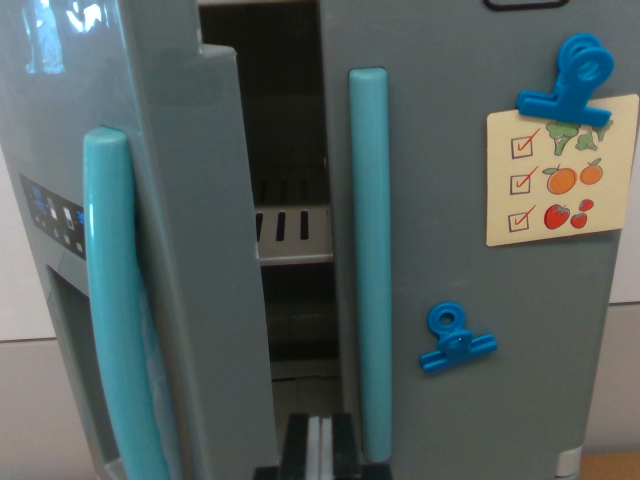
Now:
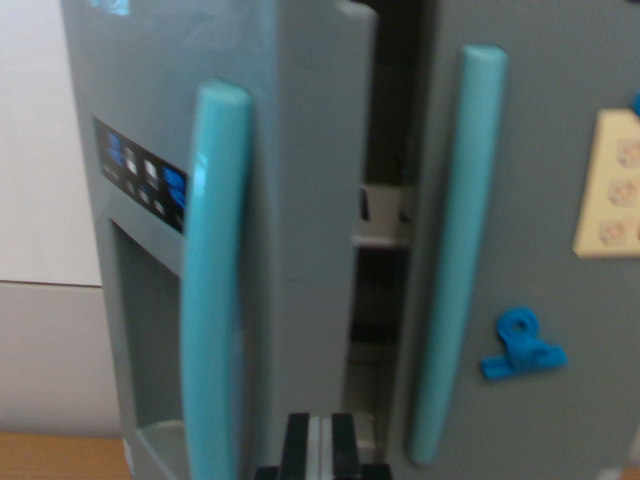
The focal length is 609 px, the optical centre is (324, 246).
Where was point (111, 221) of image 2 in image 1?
[48, 267]
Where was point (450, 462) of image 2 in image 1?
[409, 461]
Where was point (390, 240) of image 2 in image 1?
[325, 255]
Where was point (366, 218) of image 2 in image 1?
[306, 238]
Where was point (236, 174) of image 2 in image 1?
[124, 208]
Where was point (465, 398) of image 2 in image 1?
[411, 397]
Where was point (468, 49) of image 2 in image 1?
[353, 73]
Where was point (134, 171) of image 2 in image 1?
[56, 218]
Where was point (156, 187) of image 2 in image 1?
[74, 229]
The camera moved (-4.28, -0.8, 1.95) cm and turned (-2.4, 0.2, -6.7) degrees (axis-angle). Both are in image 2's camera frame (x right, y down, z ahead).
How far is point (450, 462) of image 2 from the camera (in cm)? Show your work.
In image 1: (409, 461)
Lens distortion: small
With the camera's turn undone = (409, 461) rotated by (2.4, -0.2, 6.7) degrees = (382, 441)
Shift in x = 382 - 450 = -68 px
Pixels from centre = 382 - 324 = 58 px
Depth = (focal length * move right - pixels from centre * move ahead) / shift = (609 * (-4.28) - 58 * 1.95) / (-68) = (-2606.52 - 113.1) / (-68) = -2719.62 / (-68) = 40.0 cm
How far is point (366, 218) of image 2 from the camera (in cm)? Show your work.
In image 1: (306, 238)
Lens distortion: small
With the camera's turn undone = (306, 238) rotated by (2.4, -0.2, 6.7) degrees = (306, 210)
Shift in x = 306 - 366 = -60 px
Pixels from centre = 306 - 324 = -18 px
Depth = (focal length * move right - pixels from centre * move ahead) / shift = (609 * (-4.28) - (-18) * 1.95) / (-60) = (-2606.52 - (-35.1)) / (-60) = -2571.42 / (-60) = 42.9 cm
